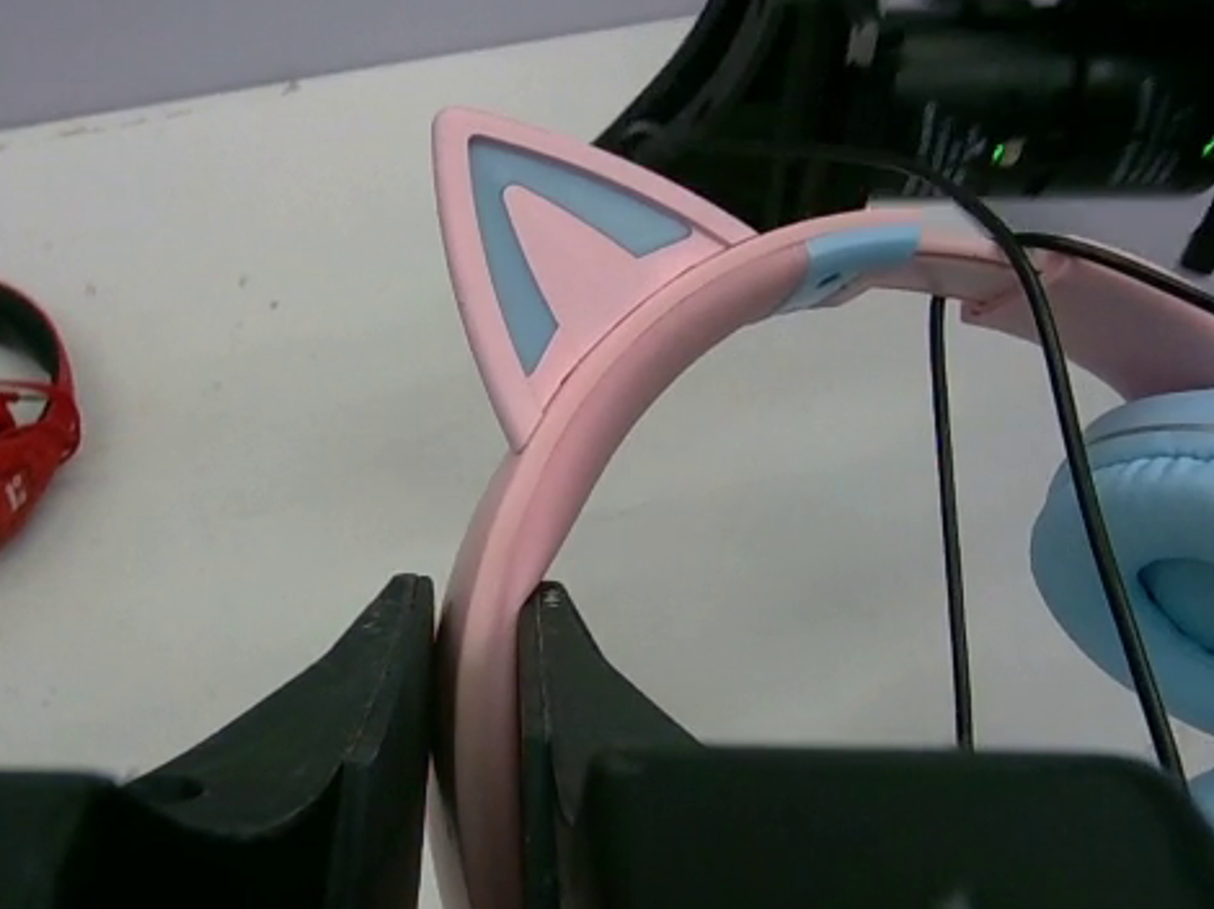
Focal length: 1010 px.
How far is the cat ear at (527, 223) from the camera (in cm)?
15.0
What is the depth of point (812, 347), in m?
0.673
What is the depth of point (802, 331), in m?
0.681
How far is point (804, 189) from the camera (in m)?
0.284
